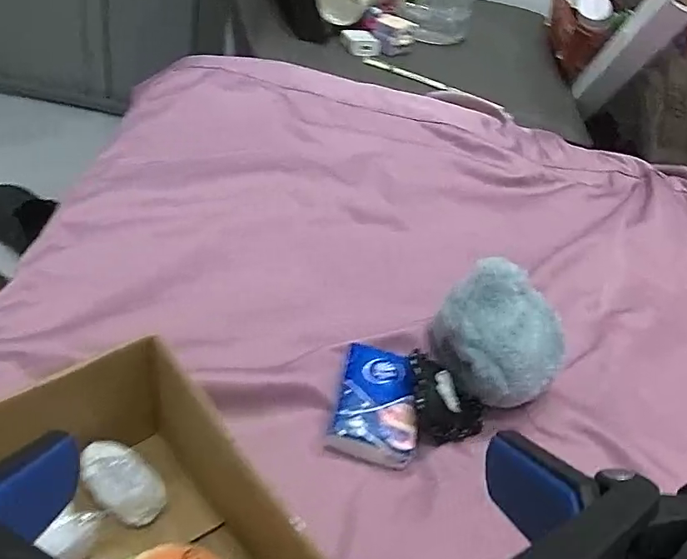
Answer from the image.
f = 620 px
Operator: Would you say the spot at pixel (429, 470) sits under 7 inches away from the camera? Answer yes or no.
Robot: no
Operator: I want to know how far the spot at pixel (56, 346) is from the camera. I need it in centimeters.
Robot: about 37.2 centimeters
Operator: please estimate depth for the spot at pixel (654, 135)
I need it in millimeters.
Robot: about 950 millimeters
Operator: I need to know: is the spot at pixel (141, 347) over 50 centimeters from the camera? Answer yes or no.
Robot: no
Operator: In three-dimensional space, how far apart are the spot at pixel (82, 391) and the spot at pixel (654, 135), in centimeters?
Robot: about 98.6 centimeters
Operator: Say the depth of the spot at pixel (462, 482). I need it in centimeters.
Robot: about 36.9 centimeters
